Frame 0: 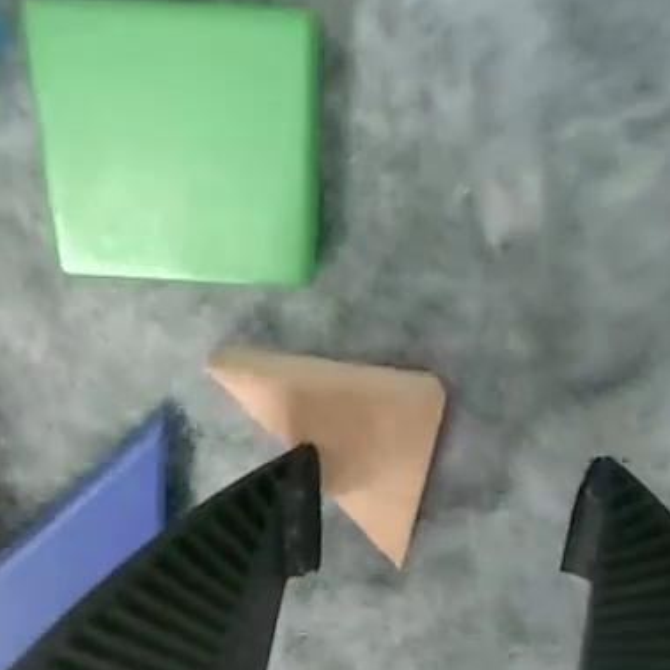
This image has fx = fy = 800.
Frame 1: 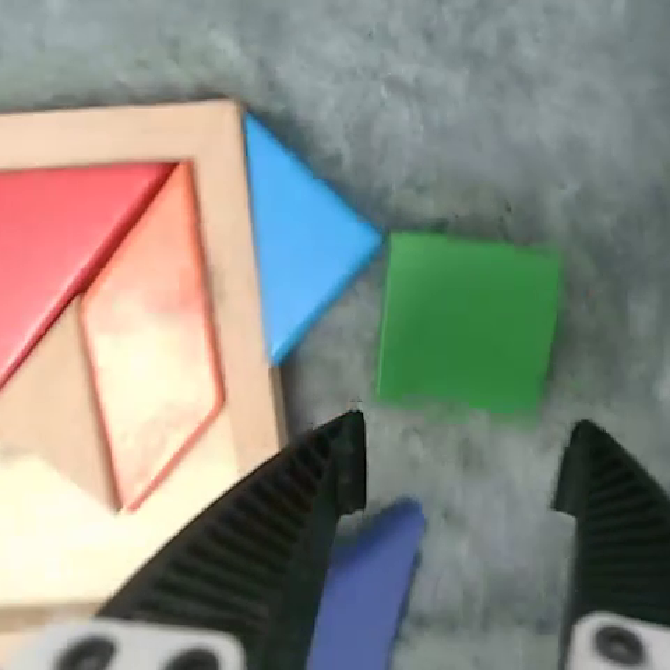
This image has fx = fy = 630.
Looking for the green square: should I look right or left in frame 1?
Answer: right
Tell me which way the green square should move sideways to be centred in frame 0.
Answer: right
